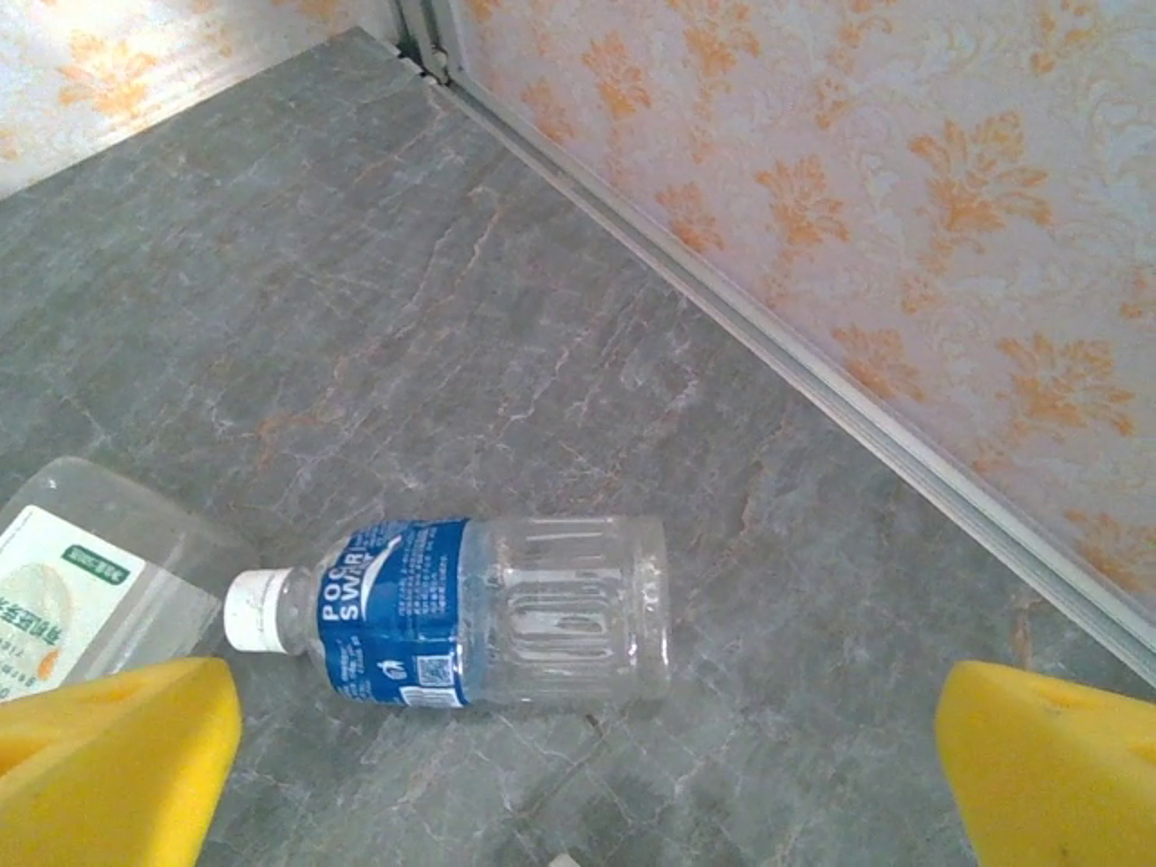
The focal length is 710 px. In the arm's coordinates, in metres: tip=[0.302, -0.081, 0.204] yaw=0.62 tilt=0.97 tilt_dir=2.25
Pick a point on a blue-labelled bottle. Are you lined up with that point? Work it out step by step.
Blue-labelled bottle: pixel (488, 604)
Where the gripper would land if lowered vertically: (633, 779)
Offset right in the image ≈ -0.046 m
Offset up in the image ≈ 0.051 m
Image right, in the arm's axes = (cos(yaw), sin(yaw)) = (cos(0.62), sin(0.62)) = (0.814, 0.581)
Image up, in the arm's axes = (-sin(yaw), cos(yaw)) = (-0.581, 0.814)
Move = offset right * image right + offset up * image up = -0.046 * (0.814, 0.581) + 0.051 * (-0.581, 0.814) = (-0.067, 0.015) m
New position = tip + move = (0.302, -0.081) + (-0.067, 0.015) = (0.235, -0.066) m
Distance to move = sqrt((-0.067)^2 + 0.015^2) = 0.069 m
Lined up (within 0.02 m)? 0.069 >= 0.02, so no
